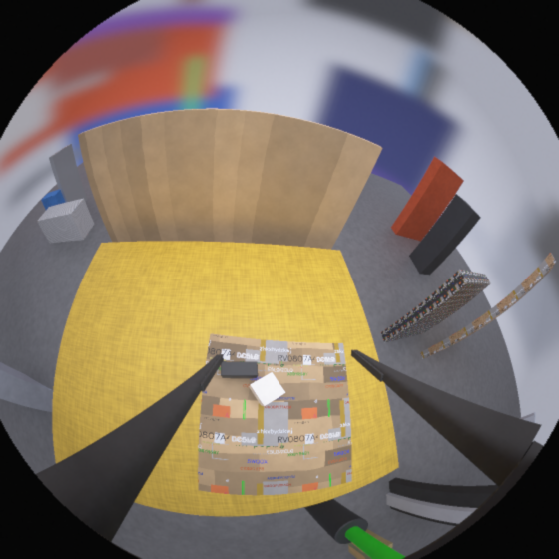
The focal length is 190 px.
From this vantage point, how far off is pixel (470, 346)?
Depth: 146.1 centimeters.
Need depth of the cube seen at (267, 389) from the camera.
About 32.7 centimeters from the camera.
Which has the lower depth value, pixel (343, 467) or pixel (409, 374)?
Looks like pixel (343, 467).
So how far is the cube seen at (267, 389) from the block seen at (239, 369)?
The distance is about 6.7 centimeters.
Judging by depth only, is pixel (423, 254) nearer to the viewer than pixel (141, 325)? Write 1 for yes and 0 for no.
0
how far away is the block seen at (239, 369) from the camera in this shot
The depth is 34.6 centimeters.
